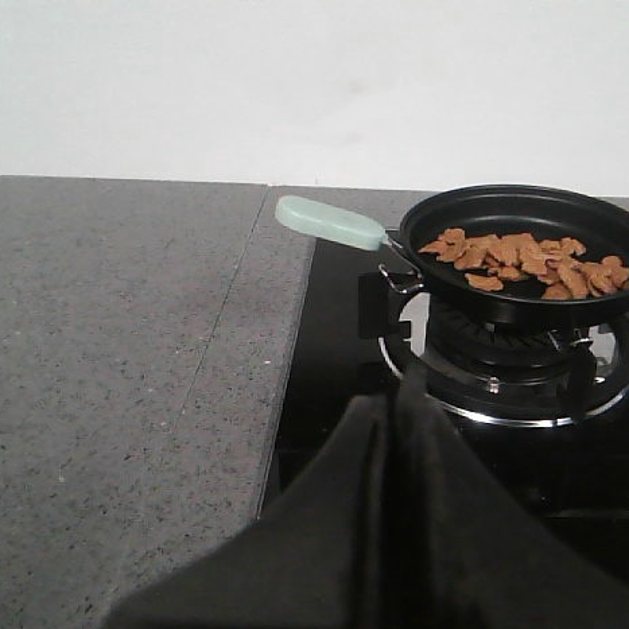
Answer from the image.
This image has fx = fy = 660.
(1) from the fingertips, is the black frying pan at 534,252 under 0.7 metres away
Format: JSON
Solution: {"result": true}
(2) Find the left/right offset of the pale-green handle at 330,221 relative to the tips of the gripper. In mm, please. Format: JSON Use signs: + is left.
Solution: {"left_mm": 35}
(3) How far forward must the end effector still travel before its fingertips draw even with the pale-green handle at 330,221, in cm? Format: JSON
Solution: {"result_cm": 26.8}
